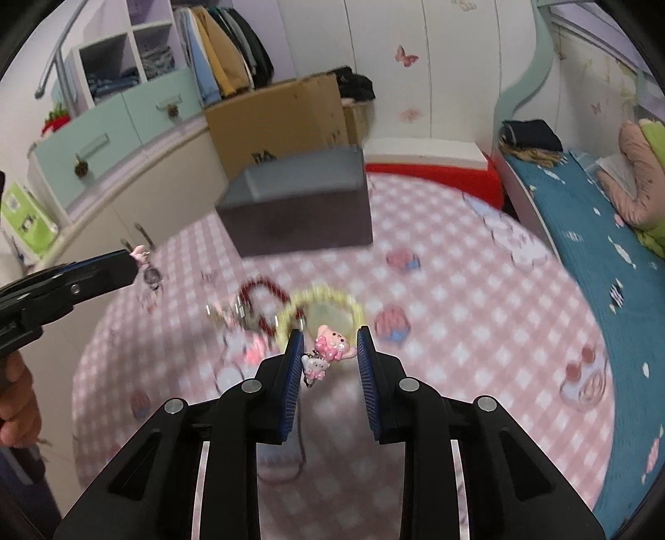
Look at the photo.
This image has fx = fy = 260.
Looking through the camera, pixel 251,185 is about three hundred millimetres away.
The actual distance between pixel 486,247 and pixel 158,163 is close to nine hundred twenty-four millimetres.
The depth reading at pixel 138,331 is two hundred twenty-eight millimetres.
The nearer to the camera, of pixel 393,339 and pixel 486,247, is pixel 393,339.
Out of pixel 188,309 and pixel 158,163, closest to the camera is pixel 188,309.
